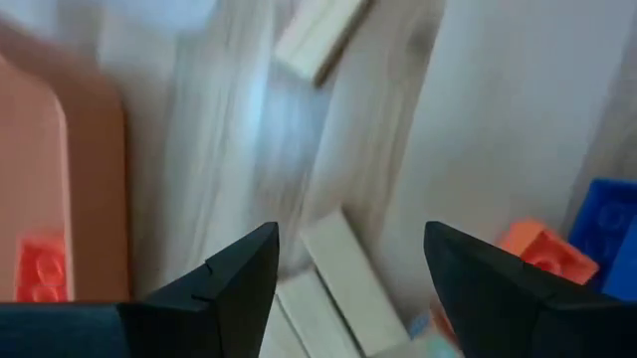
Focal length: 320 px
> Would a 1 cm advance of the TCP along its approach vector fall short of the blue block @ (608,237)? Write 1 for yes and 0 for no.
1
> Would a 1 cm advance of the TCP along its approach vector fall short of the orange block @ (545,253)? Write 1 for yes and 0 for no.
1
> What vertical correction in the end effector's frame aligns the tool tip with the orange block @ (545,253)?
down by 2.6 cm
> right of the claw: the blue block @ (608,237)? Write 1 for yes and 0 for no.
1
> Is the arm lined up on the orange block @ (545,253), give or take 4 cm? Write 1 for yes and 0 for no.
0
